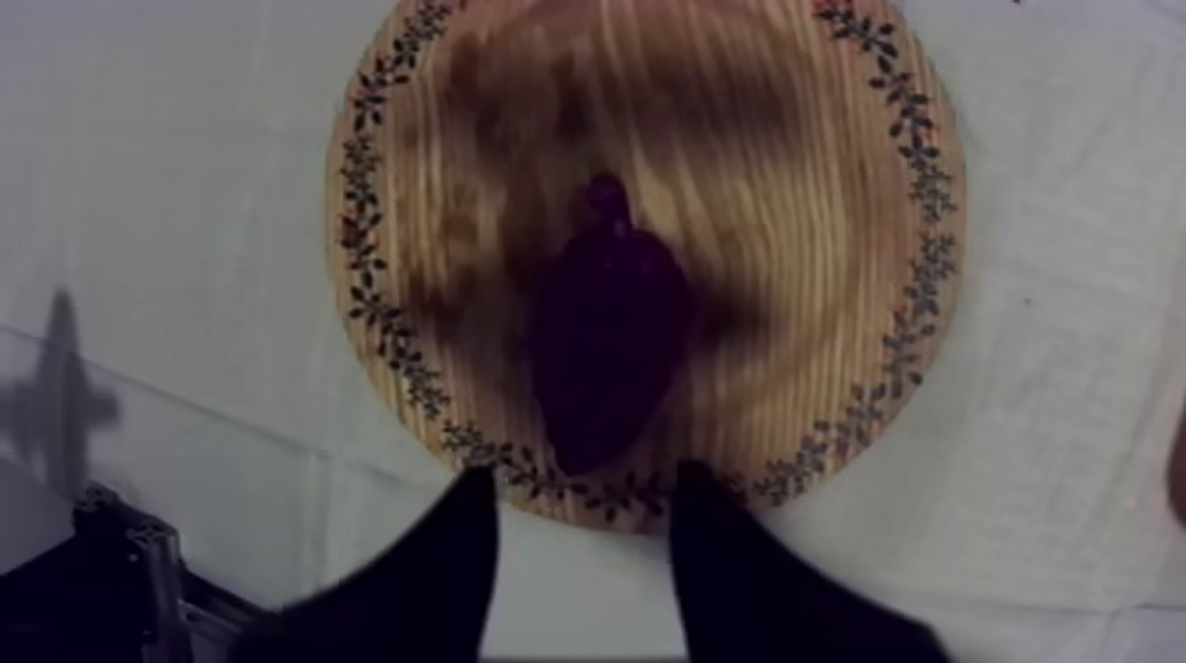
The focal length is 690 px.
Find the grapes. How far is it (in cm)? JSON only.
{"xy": [609, 344], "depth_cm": 27.0}
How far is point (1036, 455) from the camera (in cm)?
29.6
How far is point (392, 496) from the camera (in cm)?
34.8
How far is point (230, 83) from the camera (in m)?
0.327
